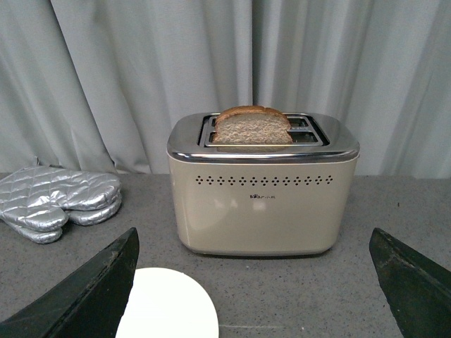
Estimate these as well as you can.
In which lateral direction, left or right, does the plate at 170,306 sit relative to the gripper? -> left
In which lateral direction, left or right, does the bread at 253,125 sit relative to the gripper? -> right
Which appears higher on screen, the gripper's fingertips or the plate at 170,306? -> the gripper's fingertips
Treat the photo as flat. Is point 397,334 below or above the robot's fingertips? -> below
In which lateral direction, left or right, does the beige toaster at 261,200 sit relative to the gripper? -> right
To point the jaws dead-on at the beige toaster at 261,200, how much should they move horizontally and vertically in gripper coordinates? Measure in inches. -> right: 1; down: 6
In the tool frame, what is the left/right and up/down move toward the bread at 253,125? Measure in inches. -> right: 1; down: 2
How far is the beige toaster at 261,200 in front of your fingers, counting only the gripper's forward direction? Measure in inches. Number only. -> 9
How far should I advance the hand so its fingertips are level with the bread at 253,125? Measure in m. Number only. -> 0.25
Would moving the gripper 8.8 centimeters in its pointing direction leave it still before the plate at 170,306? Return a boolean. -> true
